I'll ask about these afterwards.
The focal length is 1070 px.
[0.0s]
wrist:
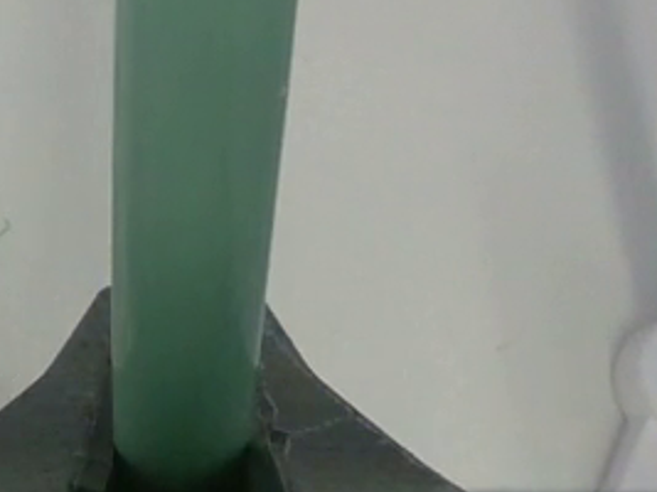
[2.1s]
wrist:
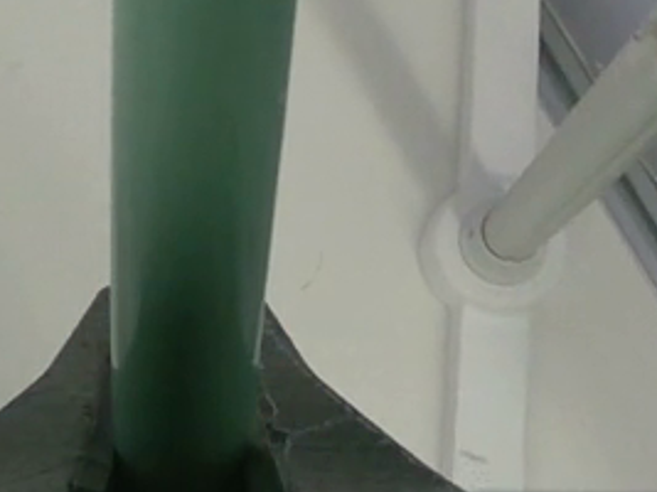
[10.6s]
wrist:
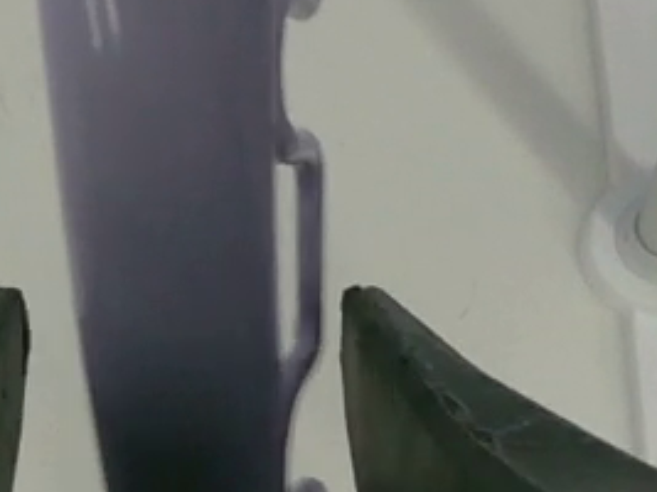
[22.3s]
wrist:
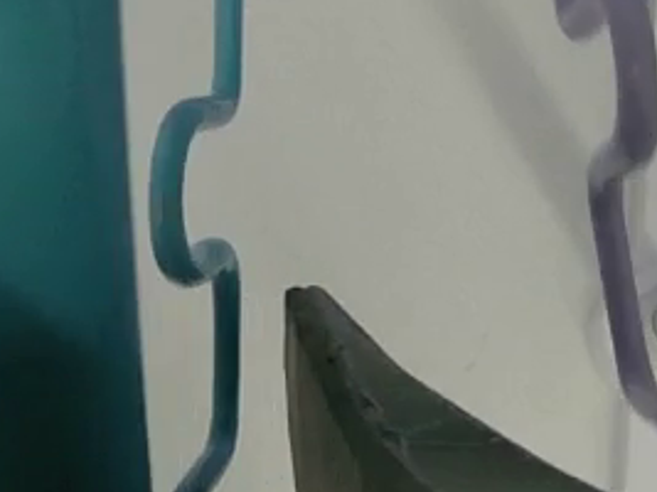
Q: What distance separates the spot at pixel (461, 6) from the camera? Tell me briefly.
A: Approximately 20.0 inches.
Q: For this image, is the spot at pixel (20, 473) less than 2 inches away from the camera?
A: No
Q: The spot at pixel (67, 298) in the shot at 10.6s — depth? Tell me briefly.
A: 19.3 inches from the camera.
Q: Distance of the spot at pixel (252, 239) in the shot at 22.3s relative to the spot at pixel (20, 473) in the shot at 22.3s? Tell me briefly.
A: Approximately 16.5 inches.
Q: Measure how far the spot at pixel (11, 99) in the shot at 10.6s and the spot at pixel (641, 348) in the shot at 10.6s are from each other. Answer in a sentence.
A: I'd say 12.3 inches.
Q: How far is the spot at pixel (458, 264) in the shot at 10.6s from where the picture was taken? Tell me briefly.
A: 18.5 inches from the camera.
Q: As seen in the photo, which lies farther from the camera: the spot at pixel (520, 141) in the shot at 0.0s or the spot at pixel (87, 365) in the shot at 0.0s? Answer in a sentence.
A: The spot at pixel (520, 141) in the shot at 0.0s is the more distant one.
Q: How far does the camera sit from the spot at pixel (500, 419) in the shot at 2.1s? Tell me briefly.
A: Estimated at 17.8 inches.
